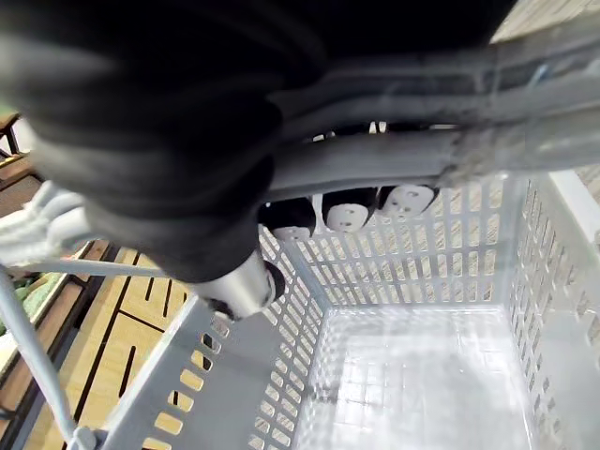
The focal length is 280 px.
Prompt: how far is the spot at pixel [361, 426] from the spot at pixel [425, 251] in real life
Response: 19.0 centimeters

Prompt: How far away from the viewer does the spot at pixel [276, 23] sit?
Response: 4.6 centimeters

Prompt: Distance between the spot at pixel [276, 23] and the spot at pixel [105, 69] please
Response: 2.7 centimeters

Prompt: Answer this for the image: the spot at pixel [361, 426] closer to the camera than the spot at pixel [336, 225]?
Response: nope

